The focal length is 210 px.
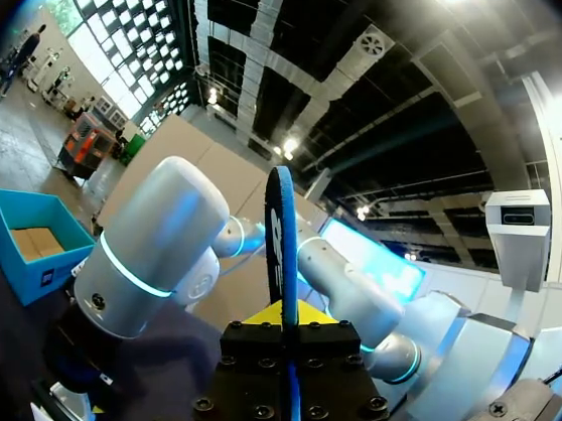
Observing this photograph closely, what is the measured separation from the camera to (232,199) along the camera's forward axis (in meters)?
2.166

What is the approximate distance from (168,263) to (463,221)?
7515mm

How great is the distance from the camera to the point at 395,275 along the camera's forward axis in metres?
1.601

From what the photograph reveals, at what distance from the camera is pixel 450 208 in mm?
5061

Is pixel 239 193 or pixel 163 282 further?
pixel 239 193

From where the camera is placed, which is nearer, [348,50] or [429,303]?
[429,303]

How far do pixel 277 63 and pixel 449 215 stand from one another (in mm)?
6817

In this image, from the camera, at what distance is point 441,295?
396 mm

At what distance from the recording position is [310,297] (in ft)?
6.606

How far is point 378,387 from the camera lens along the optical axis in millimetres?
362

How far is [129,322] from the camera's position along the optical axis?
0.144 meters

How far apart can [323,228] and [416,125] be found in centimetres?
420.9

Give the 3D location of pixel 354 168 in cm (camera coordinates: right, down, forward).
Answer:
(243.5, -142.3, 677.6)

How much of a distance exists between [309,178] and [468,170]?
5936 mm

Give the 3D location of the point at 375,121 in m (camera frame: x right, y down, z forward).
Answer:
(2.446, -2.386, 4.886)

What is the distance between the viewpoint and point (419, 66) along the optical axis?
2.915 metres

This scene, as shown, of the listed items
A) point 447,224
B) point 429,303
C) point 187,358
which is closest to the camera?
point 429,303

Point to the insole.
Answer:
(282, 235)
